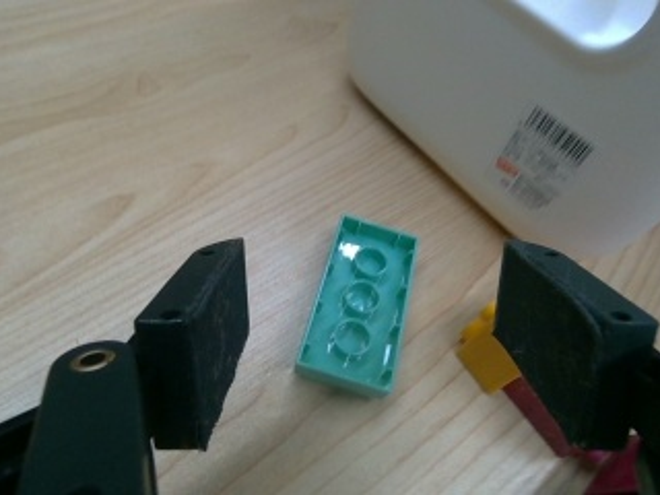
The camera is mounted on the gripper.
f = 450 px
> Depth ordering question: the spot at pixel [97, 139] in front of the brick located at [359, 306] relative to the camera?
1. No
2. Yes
1.
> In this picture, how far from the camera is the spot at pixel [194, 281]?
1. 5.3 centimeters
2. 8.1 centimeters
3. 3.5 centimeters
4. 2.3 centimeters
2.
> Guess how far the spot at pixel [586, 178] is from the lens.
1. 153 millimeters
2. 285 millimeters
1.
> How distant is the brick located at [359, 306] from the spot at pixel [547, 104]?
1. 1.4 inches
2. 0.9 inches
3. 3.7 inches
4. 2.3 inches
3.
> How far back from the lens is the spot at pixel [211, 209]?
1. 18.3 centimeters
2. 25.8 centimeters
1.
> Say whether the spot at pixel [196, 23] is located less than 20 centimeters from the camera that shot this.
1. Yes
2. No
2.
